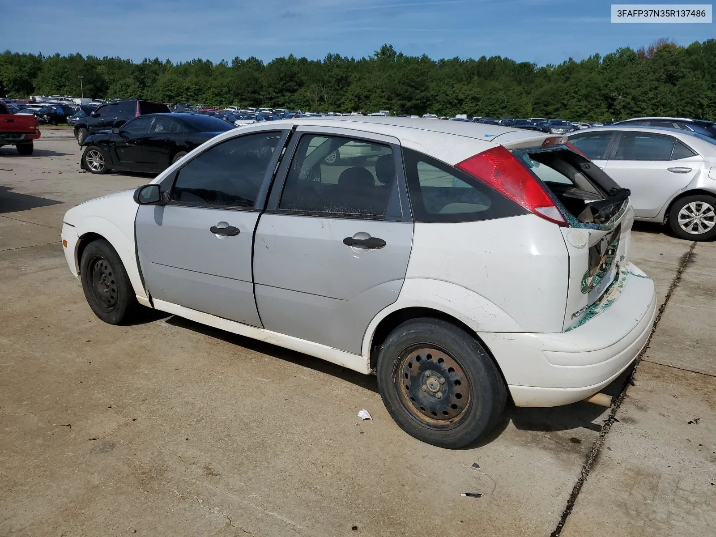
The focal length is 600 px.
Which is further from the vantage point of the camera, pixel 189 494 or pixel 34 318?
pixel 34 318

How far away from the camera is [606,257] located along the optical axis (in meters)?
3.48

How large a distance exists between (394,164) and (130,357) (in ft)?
8.05

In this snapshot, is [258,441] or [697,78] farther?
[697,78]

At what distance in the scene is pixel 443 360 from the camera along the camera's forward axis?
3.16m

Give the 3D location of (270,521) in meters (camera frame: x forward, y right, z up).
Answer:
(2.68, -0.39, -1.14)

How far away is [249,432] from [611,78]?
3334 inches

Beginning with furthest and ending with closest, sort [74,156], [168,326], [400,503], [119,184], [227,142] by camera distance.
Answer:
[74,156] > [119,184] > [168,326] > [227,142] > [400,503]

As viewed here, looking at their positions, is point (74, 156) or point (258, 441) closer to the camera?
point (258, 441)

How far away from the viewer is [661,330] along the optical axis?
504cm

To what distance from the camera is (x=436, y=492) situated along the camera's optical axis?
9.51 feet

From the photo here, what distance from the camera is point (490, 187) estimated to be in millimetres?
3010

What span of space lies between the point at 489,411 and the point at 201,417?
1688 millimetres

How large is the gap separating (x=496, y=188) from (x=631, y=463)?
162 centimetres

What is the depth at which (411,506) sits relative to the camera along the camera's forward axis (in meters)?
2.80

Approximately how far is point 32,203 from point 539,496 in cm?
1020

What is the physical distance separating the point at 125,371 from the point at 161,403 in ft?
1.92

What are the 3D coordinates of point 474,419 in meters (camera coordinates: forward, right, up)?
(3.09, 0.60, -0.78)

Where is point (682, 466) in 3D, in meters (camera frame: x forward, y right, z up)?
(3.12, 1.70, -1.04)

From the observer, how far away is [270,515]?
2.72m

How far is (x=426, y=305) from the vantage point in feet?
10.1

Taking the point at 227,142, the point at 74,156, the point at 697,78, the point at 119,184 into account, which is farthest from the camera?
the point at 697,78

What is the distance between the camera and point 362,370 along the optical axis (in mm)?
3541
